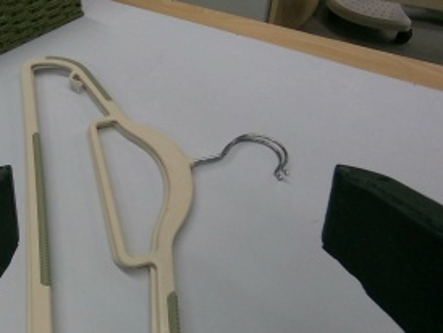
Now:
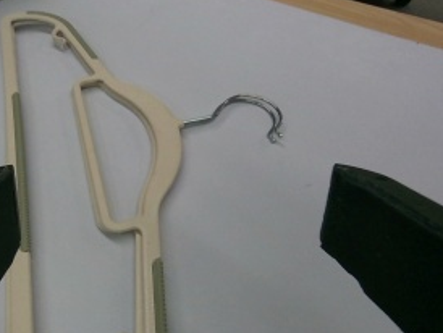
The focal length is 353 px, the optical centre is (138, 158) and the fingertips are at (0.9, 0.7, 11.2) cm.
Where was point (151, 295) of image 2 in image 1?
[167, 328]
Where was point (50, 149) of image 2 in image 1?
[69, 186]
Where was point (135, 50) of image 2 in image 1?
[146, 93]
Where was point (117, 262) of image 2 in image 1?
[133, 296]
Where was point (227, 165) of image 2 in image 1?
[236, 202]
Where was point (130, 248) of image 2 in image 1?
[145, 282]
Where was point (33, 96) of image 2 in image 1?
[52, 136]
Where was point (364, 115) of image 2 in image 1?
[366, 154]
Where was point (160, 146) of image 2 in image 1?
[173, 183]
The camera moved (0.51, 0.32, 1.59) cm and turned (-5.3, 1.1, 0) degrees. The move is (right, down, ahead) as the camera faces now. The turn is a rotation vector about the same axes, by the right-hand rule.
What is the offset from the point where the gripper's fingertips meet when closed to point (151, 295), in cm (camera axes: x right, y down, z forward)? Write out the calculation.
In image 1: (167, 328)
Lens distortion: small
Without the rotation = (167, 328) rotated by (5.3, -1.1, 0) degrees = (159, 289)
Disparity in x = 159 − 151 = 8 px, too small to triangulate
Depth ≈ 19.1 cm
Right of the camera = (x − centre x) × depth / focal length = (151 − 138) × 19.1 / 353 = 0.7 cm
Down from the camera = (y − centre y) × depth / focal length = (295 − 158) × 19.1 / 353 = 7.4 cm
From the fingertips = (right, down, depth) − fingertips = (0.7, 7.4, 19.1) − (0.9, 0.7, 11.2) = (-0.2, 6.7, 7.9) cm
Between the fingers? no
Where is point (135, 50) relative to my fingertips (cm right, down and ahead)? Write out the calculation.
In image 1: (146, 93)
Lens distortion: small
Without the rotation = (146, 93) rotated by (5.3, -1.1, 0) degrees = (139, 59)
Disparity in y = 59 − 50 = 9 px, too small to triangulate
Depth ≈ 34.8 cm
Right of the camera = (x − centre x) × depth / focal length = (135 − 138) × 34.8 / 353 = -0.3 cm
Down from the camera = (y − centre y) × depth / focal length = (50 − 158) × 34.8 / 353 = -10.6 cm
From the fingertips = (right, down, depth) − fingertips = (-0.3, -10.6, 34.8) − (0.9, 0.7, 11.2) = (-1.2, -11.3, 23.6) cm
Between the fingers? no
